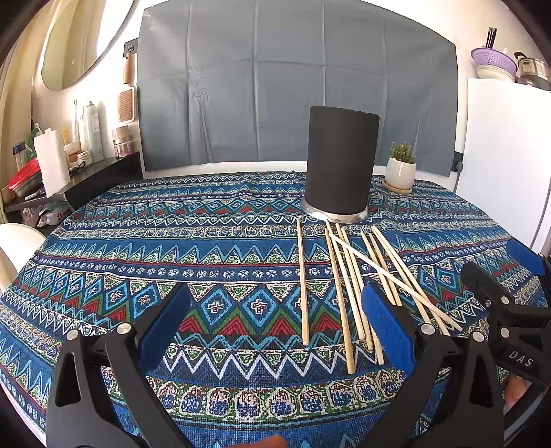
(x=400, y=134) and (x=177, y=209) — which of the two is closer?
(x=177, y=209)

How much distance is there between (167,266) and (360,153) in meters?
0.279

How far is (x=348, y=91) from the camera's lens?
0.515 m

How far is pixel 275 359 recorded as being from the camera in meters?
0.125

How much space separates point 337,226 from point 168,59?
66.2 centimetres

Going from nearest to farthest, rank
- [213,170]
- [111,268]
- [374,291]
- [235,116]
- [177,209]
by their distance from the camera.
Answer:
[374,291], [111,268], [177,209], [235,116], [213,170]

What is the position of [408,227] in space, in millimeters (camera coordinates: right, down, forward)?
(216, 5, 295)

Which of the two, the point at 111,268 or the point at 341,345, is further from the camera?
the point at 111,268

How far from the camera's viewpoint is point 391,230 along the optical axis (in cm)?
27.3

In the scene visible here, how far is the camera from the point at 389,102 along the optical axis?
20.75 inches

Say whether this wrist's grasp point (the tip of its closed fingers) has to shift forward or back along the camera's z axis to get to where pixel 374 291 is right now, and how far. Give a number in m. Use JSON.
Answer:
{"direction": "back", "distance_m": 0.034}

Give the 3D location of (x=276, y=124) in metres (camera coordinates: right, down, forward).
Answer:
(0.004, -0.286, 0.565)

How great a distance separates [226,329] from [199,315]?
2.8 centimetres

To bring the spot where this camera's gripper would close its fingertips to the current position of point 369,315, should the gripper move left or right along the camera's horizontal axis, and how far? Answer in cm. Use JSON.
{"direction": "right", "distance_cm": 5.0}

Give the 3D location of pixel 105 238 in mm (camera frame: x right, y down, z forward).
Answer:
(-255, 22, 245)

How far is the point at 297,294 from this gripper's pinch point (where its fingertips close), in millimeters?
63

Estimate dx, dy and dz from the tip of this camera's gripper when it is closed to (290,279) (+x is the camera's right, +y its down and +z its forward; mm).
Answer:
(16, 18, 69)

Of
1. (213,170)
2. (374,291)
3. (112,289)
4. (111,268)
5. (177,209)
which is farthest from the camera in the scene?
(213,170)

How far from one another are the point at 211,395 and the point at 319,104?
0.655 metres

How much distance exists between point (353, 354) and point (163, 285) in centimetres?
18.0

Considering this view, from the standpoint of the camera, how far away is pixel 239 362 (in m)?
0.121

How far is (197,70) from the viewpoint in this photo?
0.466 m

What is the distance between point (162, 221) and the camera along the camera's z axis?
0.297 metres

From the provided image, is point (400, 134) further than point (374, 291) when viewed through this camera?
Yes

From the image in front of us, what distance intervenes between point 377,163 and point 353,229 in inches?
18.49

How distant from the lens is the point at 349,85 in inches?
19.95

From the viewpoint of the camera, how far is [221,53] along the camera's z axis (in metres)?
0.446
